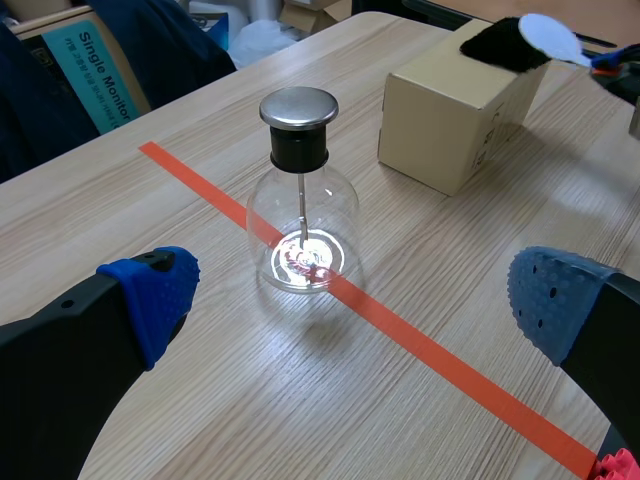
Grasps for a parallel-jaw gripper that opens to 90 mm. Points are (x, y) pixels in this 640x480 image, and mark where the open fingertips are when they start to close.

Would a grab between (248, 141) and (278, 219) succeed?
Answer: No

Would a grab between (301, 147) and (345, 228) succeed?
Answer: No

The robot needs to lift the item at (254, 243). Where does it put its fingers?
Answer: [[250, 135], [343, 168]]

